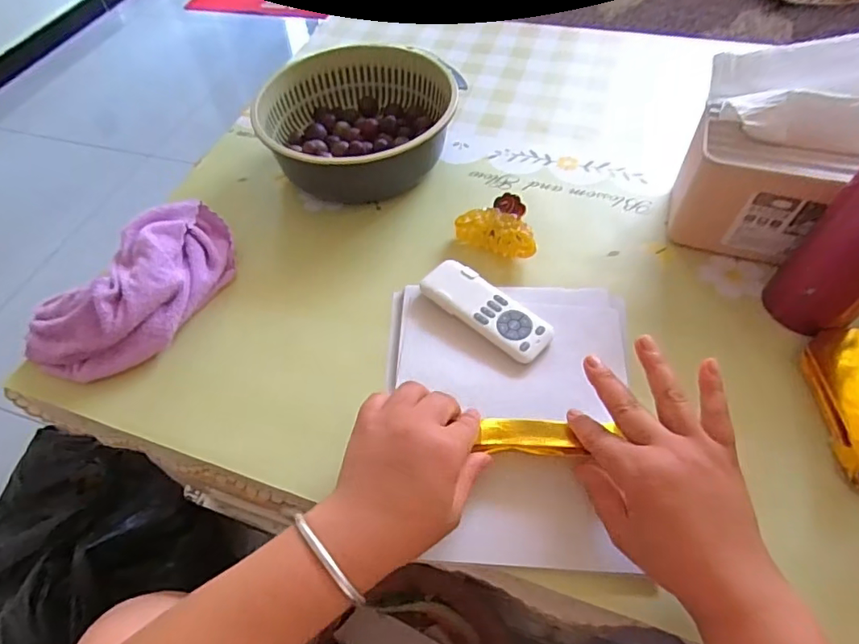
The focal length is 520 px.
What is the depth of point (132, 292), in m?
0.463
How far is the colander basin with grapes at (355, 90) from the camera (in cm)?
61.0
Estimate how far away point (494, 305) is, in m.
0.457
